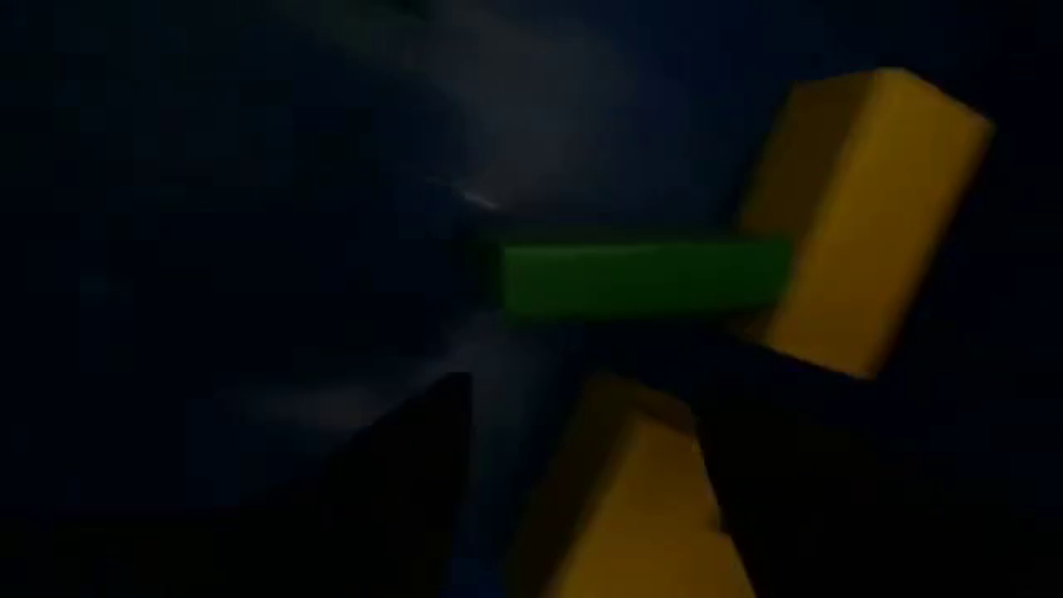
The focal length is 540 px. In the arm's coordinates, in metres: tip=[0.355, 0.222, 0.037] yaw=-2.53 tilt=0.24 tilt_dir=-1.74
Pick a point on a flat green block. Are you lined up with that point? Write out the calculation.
Flat green block: at (645, 276)
Spot straight below the gripper: (567, 374)
Gap right in the image: about 0.007 m
Gap up in the image: about 0.026 m
Image right, in the arm's axes = (cos(yaw), sin(yaw)) = (cos(-2.53), sin(-2.53)) = (-0.819, -0.574)
Image up, in the arm's axes = (-sin(yaw), cos(yaw)) = (0.574, -0.819)
Move = gap right * image right + gap up * image up = 0.007 * (-0.819, -0.574) + 0.026 * (0.574, -0.819) = (0.009, -0.025) m
Goal = tip + move = (0.355, 0.222) + (0.009, -0.025) = (0.364, 0.197) m
Distance to move = sqrt(0.009^2 + (-0.025)^2) = 0.027 m
Lined up (within 0.02 m)? 0.027 >= 0.02, so no
